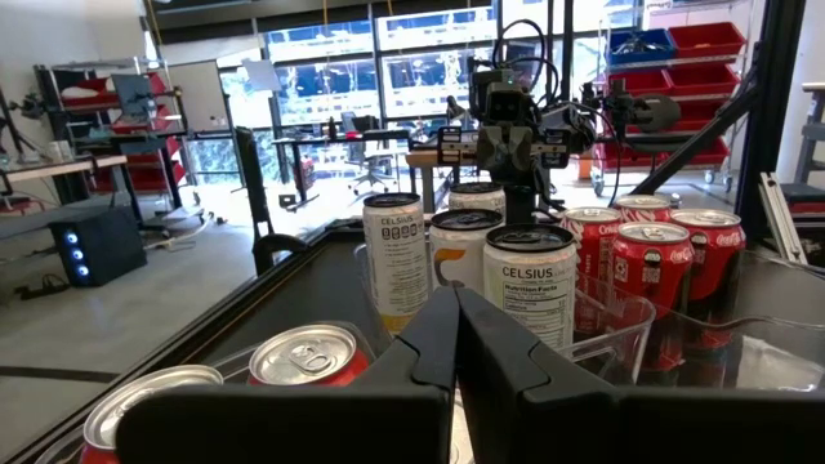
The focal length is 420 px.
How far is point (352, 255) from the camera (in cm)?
73.6
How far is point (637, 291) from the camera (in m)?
0.361
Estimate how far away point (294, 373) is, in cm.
23.1
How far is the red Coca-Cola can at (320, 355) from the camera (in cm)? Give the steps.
Real span ≈ 6.4 cm
Edge pixels: (253, 355), (365, 355)
Span in the image = 365 - 253 = 112 px
Depth = focal length · real span / span in the image = 420 · 6.4 / 112 = 24.0 cm
